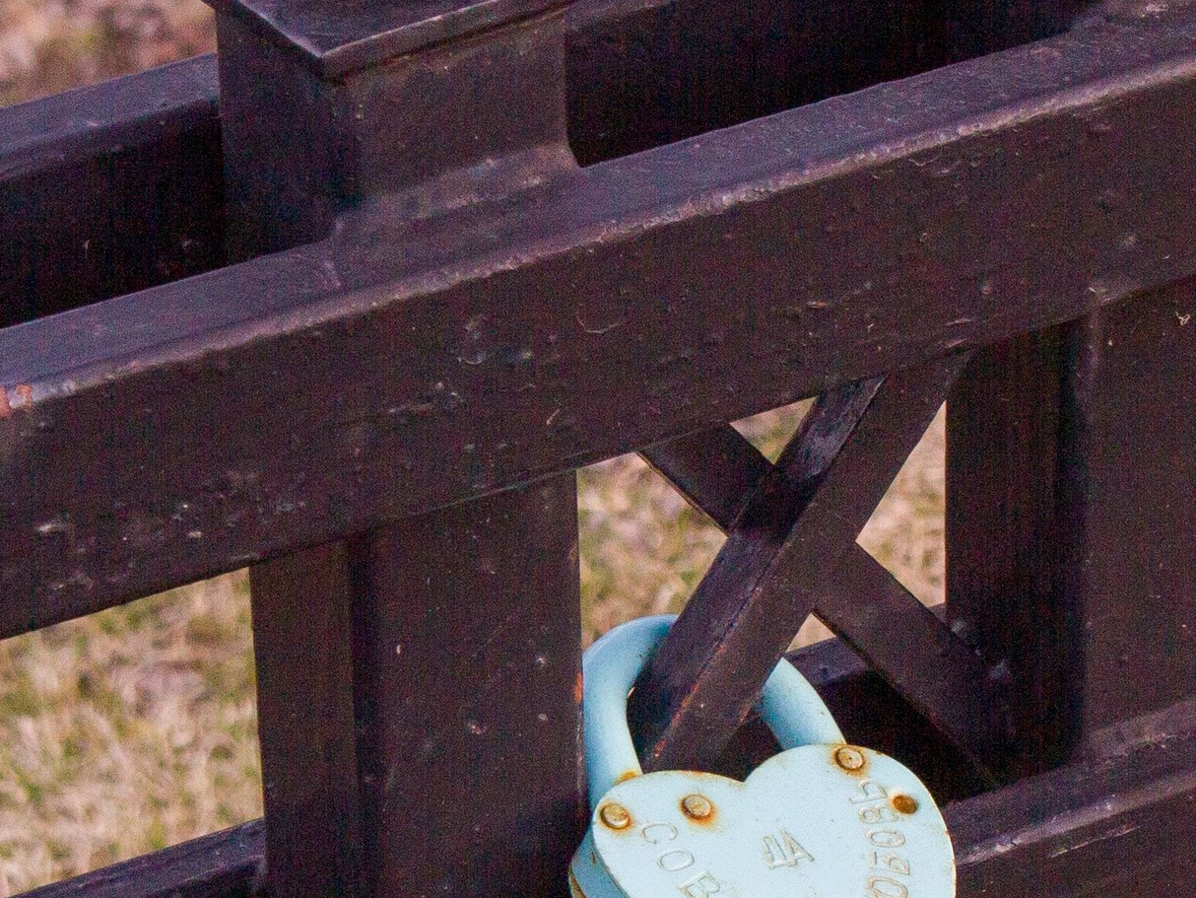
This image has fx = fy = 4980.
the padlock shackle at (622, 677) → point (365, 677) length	8.1 centimetres.
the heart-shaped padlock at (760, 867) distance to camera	107.6 centimetres.
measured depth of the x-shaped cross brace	108.4 centimetres.
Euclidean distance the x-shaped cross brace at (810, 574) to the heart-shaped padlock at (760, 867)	6.5 centimetres.
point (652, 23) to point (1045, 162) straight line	12.0 centimetres.
